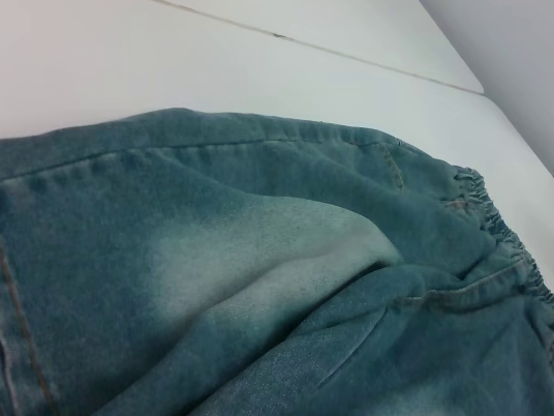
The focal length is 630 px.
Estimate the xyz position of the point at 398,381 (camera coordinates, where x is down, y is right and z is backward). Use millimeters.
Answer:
(101, 71, -367)

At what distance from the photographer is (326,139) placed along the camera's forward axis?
477 mm

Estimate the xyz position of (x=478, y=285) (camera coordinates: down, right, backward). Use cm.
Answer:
(5.8, 15.1, -47.1)

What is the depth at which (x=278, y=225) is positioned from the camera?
14.71 inches

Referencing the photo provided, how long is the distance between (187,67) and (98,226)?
6.99 inches

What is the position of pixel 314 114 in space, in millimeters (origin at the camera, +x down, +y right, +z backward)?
(-77, 31, -518)

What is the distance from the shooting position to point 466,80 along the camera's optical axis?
0.881 meters

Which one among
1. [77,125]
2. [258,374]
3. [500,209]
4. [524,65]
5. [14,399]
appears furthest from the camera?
[524,65]

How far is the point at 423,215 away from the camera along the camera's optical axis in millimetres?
483

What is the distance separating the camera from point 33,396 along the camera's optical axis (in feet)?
0.768

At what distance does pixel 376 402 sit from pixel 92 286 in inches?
6.57

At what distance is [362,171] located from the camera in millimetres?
484

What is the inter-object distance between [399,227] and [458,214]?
0.341 feet

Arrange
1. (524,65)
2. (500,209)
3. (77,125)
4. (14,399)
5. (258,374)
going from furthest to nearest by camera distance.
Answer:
(524,65), (500,209), (77,125), (258,374), (14,399)

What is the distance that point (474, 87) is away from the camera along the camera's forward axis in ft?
2.904

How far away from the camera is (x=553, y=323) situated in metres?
0.522

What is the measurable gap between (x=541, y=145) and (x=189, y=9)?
628 millimetres

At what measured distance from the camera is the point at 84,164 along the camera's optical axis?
314mm

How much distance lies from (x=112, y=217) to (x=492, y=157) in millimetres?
555

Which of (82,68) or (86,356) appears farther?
(82,68)

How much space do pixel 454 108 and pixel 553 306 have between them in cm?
31.2

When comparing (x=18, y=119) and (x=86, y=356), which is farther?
(x=18, y=119)

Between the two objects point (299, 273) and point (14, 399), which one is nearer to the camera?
point (14, 399)
